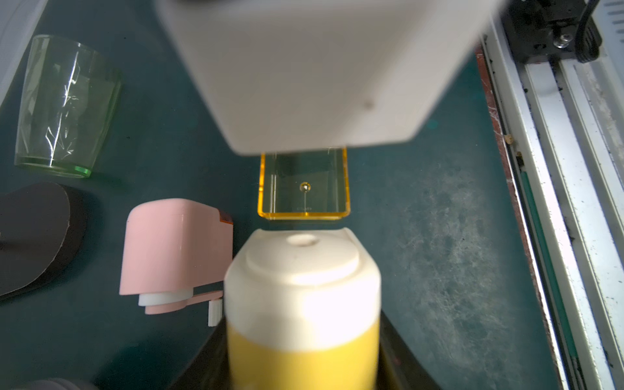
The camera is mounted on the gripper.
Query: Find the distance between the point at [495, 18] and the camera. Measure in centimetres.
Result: 24.2 centimetres.
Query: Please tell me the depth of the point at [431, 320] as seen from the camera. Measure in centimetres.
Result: 18.1 centimetres.
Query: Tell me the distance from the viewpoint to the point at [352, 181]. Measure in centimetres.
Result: 22.3 centimetres.
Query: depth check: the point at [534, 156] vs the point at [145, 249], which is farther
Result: The point at [534, 156].
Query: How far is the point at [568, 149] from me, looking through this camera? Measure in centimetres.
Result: 19.7 centimetres.
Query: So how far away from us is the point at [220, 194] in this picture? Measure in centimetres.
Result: 24.5 centimetres.
